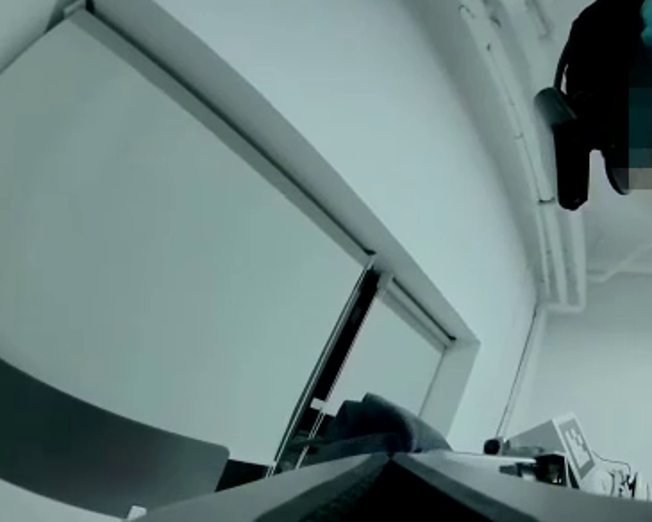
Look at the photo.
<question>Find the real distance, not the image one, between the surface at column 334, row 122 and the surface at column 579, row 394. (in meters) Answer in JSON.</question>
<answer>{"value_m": 2.613}</answer>
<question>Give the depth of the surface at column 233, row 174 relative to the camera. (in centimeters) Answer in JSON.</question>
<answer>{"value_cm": 80.6}</answer>
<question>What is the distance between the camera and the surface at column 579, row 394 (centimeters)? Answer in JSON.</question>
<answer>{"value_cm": 143.5}</answer>
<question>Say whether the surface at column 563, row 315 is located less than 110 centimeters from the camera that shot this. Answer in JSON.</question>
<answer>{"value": false}</answer>
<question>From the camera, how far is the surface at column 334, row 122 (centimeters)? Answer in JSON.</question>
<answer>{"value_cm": 84.5}</answer>
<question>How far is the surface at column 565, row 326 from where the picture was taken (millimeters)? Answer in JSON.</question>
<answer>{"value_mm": 1854}</answer>
